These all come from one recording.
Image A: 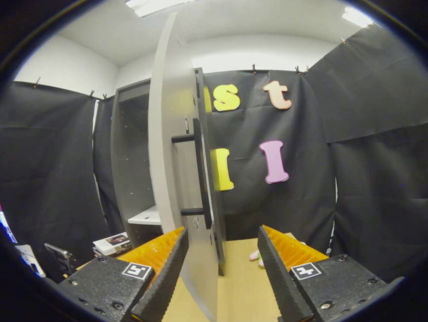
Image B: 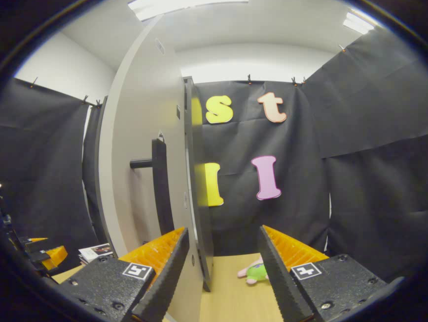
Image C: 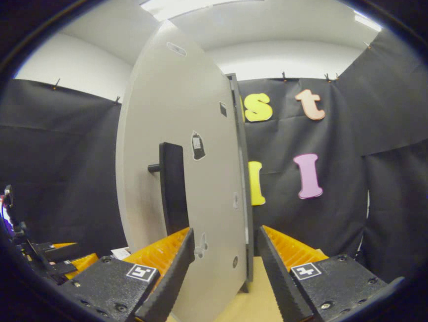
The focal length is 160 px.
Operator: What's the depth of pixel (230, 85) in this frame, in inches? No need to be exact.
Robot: 20
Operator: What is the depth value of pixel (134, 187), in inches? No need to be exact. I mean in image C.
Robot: 5
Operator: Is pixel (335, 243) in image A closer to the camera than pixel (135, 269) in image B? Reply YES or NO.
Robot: NO
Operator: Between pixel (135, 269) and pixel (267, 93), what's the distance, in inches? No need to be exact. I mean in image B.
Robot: 48
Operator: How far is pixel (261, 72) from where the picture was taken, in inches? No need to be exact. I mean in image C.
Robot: 41
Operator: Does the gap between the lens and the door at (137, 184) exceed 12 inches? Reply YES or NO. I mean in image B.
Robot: NO
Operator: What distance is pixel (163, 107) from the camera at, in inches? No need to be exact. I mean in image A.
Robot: 6
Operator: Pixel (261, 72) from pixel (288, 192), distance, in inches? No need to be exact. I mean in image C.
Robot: 41
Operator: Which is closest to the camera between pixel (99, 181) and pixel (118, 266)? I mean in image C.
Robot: pixel (118, 266)
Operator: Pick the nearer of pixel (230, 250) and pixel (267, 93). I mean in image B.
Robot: pixel (230, 250)
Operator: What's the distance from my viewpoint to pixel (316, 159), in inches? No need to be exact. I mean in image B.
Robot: 34
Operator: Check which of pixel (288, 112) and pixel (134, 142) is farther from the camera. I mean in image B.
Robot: pixel (288, 112)
